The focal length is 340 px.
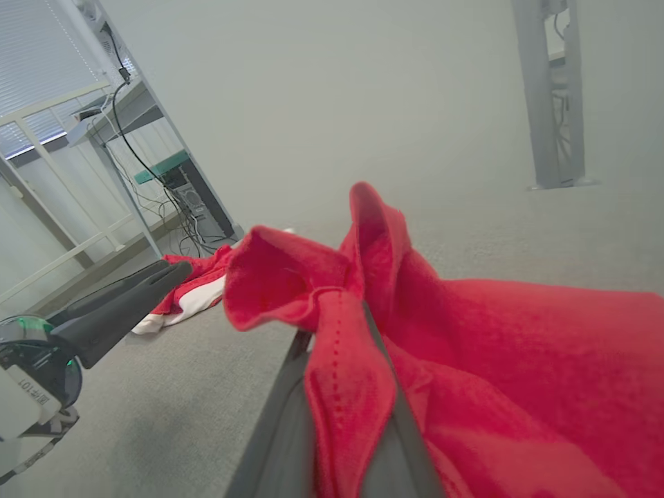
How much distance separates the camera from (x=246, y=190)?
1.102 m

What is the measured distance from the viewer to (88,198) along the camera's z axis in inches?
94.77

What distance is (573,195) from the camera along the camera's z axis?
0.308 metres

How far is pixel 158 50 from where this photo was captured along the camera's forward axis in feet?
3.089

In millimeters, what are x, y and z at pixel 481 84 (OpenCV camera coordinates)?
(241, -264, 569)

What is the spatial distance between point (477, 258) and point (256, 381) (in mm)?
198

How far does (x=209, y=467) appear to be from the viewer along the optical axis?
0.207 metres

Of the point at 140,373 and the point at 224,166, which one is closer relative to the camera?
the point at 140,373

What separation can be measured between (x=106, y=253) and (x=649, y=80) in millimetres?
2922

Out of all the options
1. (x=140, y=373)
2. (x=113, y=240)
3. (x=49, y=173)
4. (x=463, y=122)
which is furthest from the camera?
(x=113, y=240)

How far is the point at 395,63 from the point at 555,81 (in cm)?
25.7

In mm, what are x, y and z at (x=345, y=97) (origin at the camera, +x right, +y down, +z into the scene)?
(26, -307, 721)

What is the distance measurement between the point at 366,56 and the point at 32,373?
26.20 inches

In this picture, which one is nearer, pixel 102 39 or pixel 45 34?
pixel 102 39

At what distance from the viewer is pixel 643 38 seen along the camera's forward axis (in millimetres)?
433

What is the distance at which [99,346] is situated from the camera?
0.229 metres

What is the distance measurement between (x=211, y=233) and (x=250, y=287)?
2.092 m

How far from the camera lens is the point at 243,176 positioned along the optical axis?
42.07 inches

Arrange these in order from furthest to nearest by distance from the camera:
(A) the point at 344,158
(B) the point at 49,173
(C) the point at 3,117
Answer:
(B) the point at 49,173
(C) the point at 3,117
(A) the point at 344,158

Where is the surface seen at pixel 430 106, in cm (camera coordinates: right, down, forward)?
(17.6, -25.6, 63.5)

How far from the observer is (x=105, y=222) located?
248.7 centimetres

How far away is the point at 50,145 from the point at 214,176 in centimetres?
185.7

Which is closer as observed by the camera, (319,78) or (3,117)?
(319,78)
